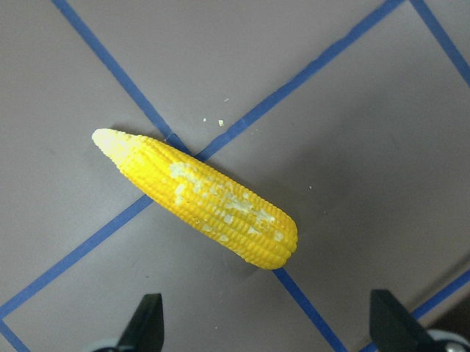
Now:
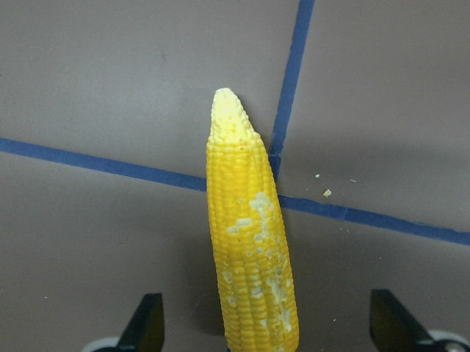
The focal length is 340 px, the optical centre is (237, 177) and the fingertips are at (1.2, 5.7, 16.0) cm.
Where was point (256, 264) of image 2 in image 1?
[211, 203]
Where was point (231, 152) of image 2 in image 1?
[131, 160]
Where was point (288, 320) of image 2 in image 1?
[268, 215]
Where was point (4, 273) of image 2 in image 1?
out of view
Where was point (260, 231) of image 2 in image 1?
[193, 184]
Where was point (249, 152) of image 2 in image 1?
[141, 150]
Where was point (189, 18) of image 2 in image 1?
[42, 113]
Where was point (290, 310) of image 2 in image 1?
[263, 208]
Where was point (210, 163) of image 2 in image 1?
[130, 179]
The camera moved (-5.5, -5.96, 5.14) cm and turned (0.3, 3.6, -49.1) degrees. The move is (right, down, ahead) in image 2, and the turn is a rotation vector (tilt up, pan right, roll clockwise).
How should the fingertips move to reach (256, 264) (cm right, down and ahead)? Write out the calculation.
Match in image 1: (211, 203)
Lens distortion: small
Corrected for the turn = (211, 203) rotated by (-0.3, -3.6, 49.1) degrees = (180, 167)
Disparity in y = 167 - 264 = -97 px
Pixels from centre = 167 - 177 = -10 px
Depth = (focal length × move down - pixels from centre × move ahead) / disparity = (340 × (-5.96) - (-10) × 5.14) / (-97) = (-2026.4 - (-51.4)) / (-97) = -1975 / (-97) = 20.4 cm
Right of the camera = (x - centre x) × depth / focal length = (256 - 237) × 20.4 / 340 = 1.1 cm
Down from the camera = (y - centre y) × depth / focal length = (264 - 177) × 20.4 / 340 = 5.2 cm
Offset = (right, down, depth) - fingertips = (1.1, 5.2, 20.4) - (1.2, 5.7, 16.0) = (-0.1, -0.5, 4.4) cm
Between the fingers? no
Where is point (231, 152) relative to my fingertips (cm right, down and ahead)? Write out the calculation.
Match in image 1: (131, 160)
Lens distortion: small
Corrected for the turn = (131, 160) rotated by (-0.3, -3.6, 49.1) degrees = (160, 77)
Disparity in y = 77 - 152 = -75 px
Pixels from centre = 77 - 177 = -100 px
Depth = (focal length × move down - pixels from centre × move ahead) / disparity = (340 × (-5.96) - (-100) × 5.14) / (-75) = (-2026.4 - (-514)) / (-75) = -1512.4 / (-75) = 20.2 cm
Right of the camera = (x - centre x) × depth / focal length = (231 - 237) × 20.2 / 340 = -0.4 cm
Down from the camera = (y - centre y) × depth / focal length = (152 - 177) × 20.2 / 340 = -1.5 cm
Offset = (right, down, depth) - fingertips = (-0.4, -1.5, 20.2) - (1.2, 5.7, 16.0) = (-1.6, -7.2, 4.2) cm
Between the fingers? no
